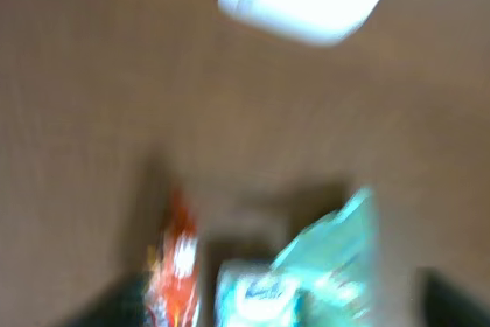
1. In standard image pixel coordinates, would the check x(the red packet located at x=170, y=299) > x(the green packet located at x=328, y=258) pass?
No
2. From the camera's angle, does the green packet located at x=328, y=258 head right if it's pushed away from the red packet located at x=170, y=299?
Yes
